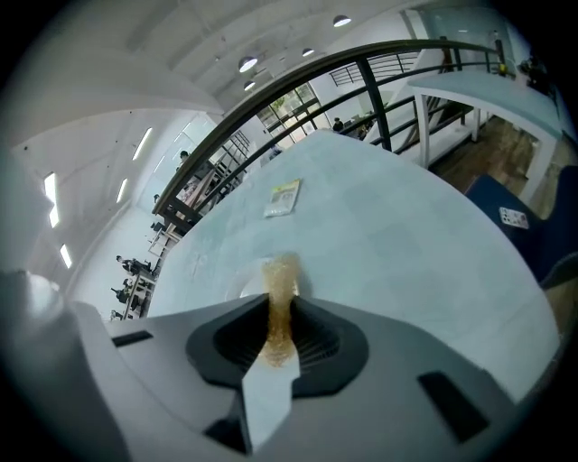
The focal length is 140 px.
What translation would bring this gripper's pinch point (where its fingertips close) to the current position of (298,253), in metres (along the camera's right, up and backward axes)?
(0.031, 0.014, -0.115)

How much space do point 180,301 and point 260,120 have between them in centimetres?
679.5

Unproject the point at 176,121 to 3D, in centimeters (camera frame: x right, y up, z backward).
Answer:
(-333.9, 338.0, -291.2)

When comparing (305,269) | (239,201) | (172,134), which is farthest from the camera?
(172,134)

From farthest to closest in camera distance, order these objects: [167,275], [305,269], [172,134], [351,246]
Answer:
[172,134], [167,275], [305,269], [351,246]

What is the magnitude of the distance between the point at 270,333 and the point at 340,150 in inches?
15.67

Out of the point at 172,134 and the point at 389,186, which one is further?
the point at 172,134

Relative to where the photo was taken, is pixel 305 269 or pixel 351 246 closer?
pixel 351 246

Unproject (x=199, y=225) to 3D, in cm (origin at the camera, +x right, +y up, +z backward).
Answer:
(-44.7, 2.3, -65.8)

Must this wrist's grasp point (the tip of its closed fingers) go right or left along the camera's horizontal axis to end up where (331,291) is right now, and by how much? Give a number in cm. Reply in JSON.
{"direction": "right", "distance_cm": 6.8}

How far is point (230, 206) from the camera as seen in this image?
518 millimetres

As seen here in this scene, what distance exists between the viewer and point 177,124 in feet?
9.766

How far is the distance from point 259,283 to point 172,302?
0.452 m

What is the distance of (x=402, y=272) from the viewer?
121 mm

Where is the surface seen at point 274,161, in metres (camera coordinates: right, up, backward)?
(-0.039, 0.274, -0.520)

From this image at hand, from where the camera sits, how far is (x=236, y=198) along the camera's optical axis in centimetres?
53.4

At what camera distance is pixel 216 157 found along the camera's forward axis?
110.30 inches

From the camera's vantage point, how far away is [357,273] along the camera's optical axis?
0.498 feet

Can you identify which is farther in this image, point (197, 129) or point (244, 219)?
point (197, 129)

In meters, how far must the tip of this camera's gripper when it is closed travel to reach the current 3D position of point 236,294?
0.172

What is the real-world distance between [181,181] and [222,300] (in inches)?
30.06

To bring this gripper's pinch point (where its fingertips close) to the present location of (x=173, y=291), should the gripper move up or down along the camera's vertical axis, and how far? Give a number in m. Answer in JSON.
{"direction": "down", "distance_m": 0.194}

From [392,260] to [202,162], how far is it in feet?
2.864

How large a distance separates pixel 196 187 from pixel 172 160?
3.151 metres

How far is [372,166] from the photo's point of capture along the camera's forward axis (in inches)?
8.84

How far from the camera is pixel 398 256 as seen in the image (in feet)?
0.431

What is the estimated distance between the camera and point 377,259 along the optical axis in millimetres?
146
